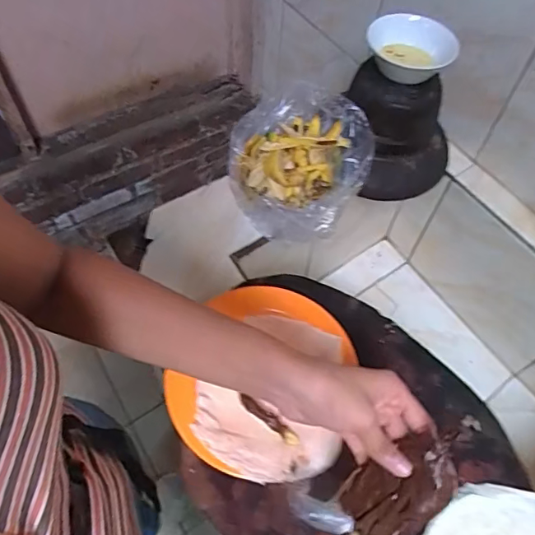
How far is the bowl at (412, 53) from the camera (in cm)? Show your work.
Endpoints: (367, 44), (459, 44)
Actual span ≈ 13.7 cm
Span in pixels = 459 - 367 = 92 px
Focal length ≈ 480 px
Distance = focal length * actual span / span in pixels = 480 * 13.7 / 92 = 71.5 cm
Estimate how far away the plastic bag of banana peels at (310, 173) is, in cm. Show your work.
Endpoints: (301, 86), (300, 240)
Actual span ≈ 23.1 cm
Span in pixels = sqrt((301 - 300)^2 + (240 - 86)^2) = 154 px
Distance = focal length * actual span / span in pixels = 480 * 23.1 / 154 = 72.0 cm
